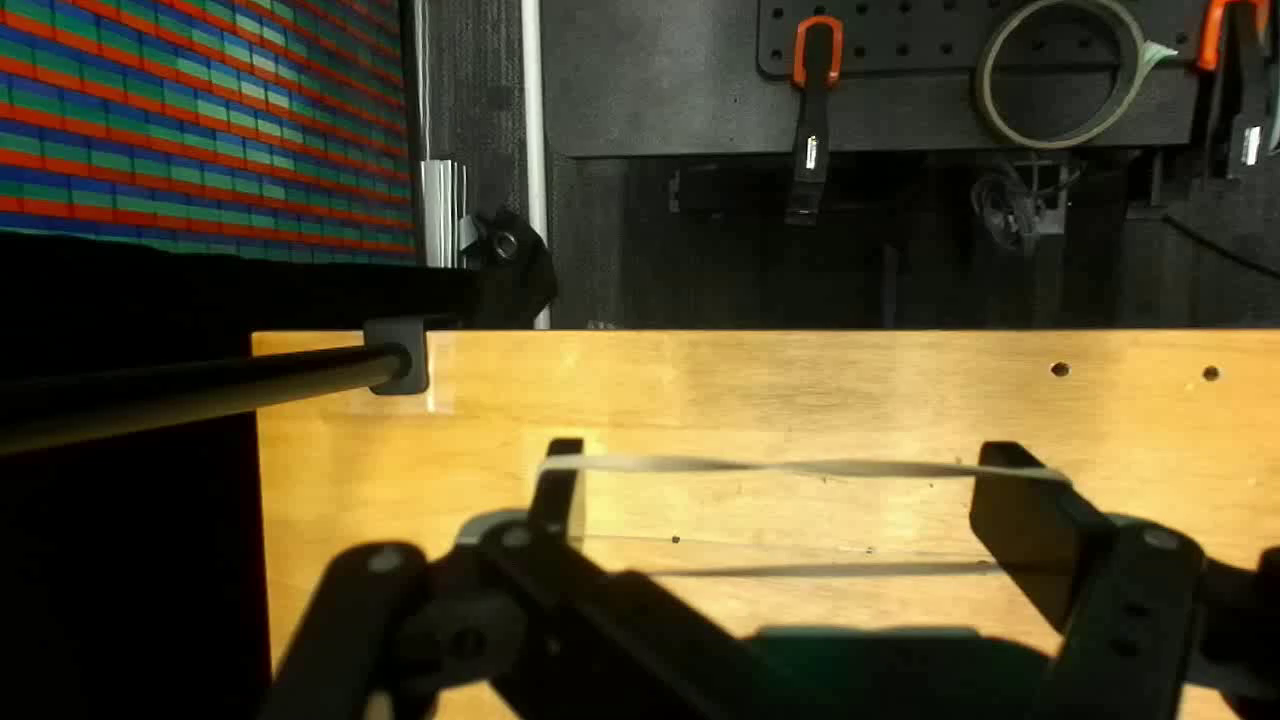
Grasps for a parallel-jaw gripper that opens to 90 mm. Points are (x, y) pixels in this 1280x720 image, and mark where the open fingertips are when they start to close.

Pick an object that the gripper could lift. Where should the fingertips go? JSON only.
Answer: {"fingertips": [[862, 439], [869, 487]]}

